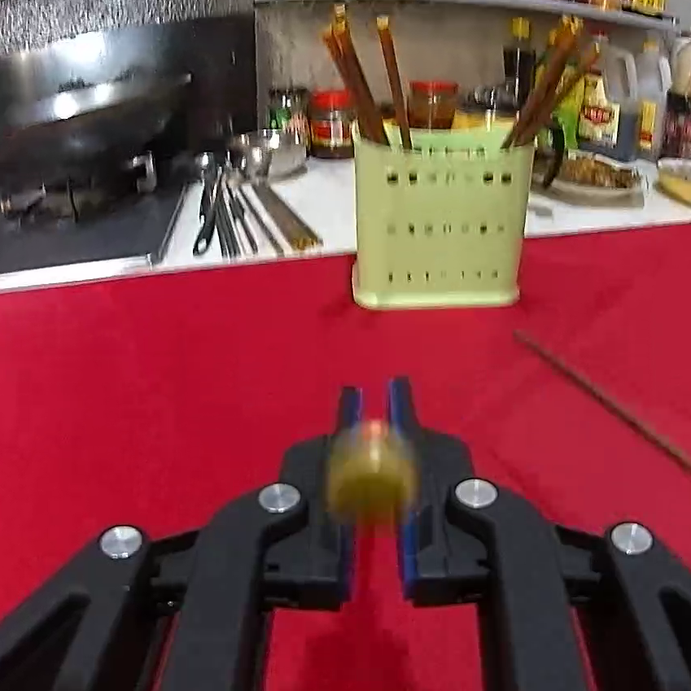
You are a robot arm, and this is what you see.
camera to the stove distance pls
Report lengths in metres.
=> 0.550 meters
What's the straight distance from the green utensil holder at (443,206) over to the stove at (105,225) in metres?
=> 0.419 meters
The green utensil holder: how wide in metres?
=> 0.130 meters
